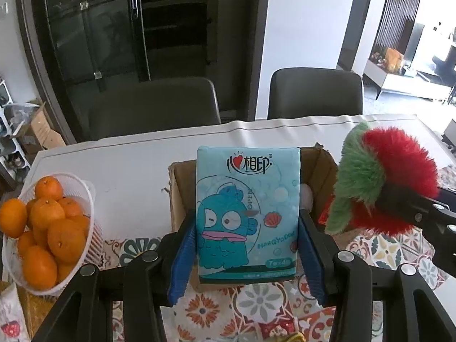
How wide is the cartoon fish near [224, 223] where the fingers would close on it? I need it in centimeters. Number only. 2.9
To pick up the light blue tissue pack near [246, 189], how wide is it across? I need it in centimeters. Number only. 4.9
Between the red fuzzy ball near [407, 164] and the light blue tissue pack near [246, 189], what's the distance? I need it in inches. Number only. 3.8
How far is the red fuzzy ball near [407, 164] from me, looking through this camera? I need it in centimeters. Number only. 10.8
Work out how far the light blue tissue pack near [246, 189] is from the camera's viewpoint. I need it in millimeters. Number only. 103
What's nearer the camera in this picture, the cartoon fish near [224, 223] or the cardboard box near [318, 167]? cartoon fish
